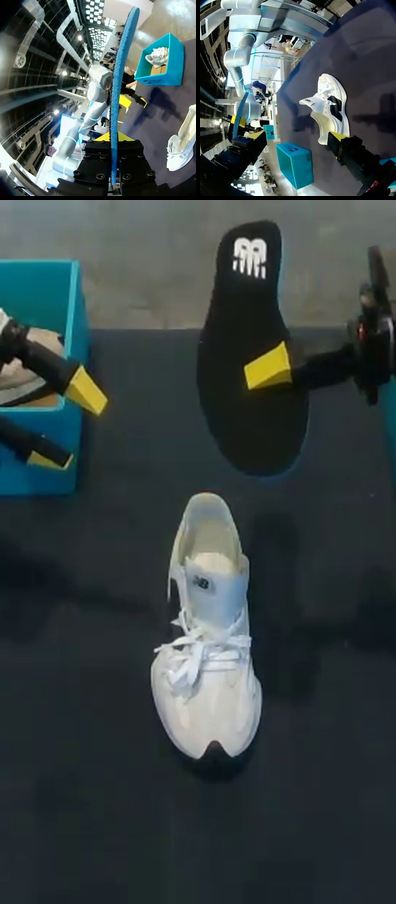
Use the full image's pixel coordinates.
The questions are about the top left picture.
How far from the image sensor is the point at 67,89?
7.39 m

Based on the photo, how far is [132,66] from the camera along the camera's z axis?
11.012ft

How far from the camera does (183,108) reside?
248 millimetres

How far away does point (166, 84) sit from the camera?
1.270 feet

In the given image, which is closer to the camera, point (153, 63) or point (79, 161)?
point (79, 161)

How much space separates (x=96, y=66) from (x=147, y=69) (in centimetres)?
45.9

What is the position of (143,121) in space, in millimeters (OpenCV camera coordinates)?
(339, 178, 560)

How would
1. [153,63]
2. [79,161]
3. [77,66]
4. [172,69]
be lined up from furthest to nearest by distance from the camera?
[77,66]
[153,63]
[79,161]
[172,69]

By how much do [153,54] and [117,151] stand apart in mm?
631

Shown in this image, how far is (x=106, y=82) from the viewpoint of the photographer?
367 millimetres

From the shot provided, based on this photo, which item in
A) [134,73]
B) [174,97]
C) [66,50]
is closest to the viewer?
[174,97]

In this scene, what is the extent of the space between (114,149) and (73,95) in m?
7.03

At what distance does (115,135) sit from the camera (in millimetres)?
70

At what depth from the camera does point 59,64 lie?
5.85 m

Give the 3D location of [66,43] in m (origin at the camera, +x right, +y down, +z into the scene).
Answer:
(-2.524, -4.003, 5.160)

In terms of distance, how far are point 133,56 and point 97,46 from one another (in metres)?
4.73

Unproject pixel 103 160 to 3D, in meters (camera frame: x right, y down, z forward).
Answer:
(0.002, 0.054, 0.060)

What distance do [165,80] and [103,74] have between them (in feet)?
1.08

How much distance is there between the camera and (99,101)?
0.51m

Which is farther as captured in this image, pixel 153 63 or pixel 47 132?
pixel 47 132

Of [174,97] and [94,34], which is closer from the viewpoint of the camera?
[174,97]

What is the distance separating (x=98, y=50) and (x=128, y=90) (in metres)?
8.14

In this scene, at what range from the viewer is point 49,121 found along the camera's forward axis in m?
6.29
